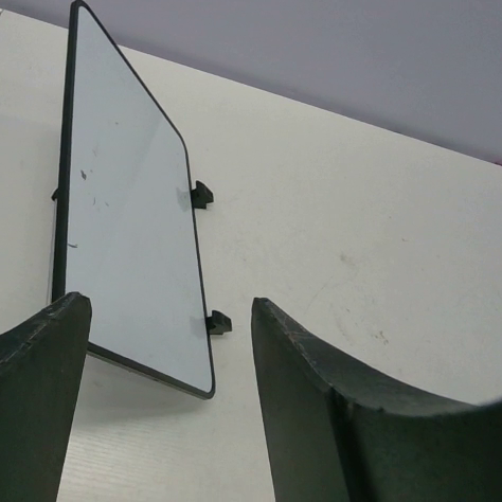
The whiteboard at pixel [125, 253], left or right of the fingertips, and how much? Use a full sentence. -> Laterally, the whiteboard lies away from the gripper tips by 37 mm left.
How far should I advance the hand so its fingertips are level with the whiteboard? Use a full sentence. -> The forward distance from the fingertips along the gripper's axis to the whiteboard is 121 mm.
